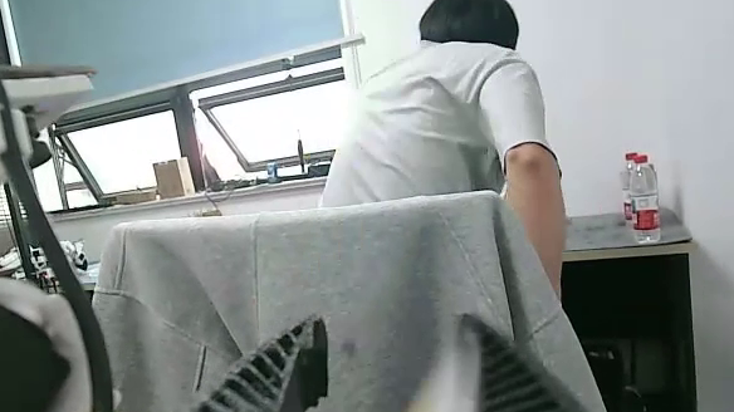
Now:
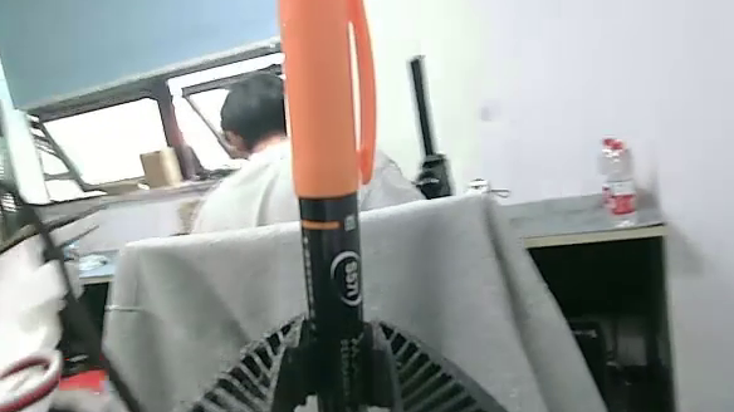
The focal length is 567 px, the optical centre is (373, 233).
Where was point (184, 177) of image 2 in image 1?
[197, 188]
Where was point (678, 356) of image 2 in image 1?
[701, 382]
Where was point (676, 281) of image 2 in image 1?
[700, 303]
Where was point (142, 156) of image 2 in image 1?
[155, 165]
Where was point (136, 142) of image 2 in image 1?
[151, 153]
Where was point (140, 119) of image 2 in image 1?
[157, 131]
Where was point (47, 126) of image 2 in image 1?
[67, 136]
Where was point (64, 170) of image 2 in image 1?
[80, 179]
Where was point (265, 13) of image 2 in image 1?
[284, 25]
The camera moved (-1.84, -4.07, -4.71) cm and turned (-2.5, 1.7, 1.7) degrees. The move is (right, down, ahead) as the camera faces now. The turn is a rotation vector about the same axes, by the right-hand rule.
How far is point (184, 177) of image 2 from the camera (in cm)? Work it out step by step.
In image 1: (197, 188)
Lens distortion: small
Corrected for the turn = (197, 188) rotated by (2.5, -1.7, -1.7) degrees = (176, 168)
Disparity in y = 168 - 177 = -9 px, too small to triangulate
Estimated depth ~ 279.7 cm
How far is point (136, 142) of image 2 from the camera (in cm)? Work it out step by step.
In image 1: (151, 153)
Lens distortion: small
Corrected for the turn = (151, 153) rotated by (2.5, -1.7, -1.7) degrees = (127, 133)
Disparity in x = 127 - 136 = -9 px, too small to triangulate
Estimated depth ~ 289.3 cm
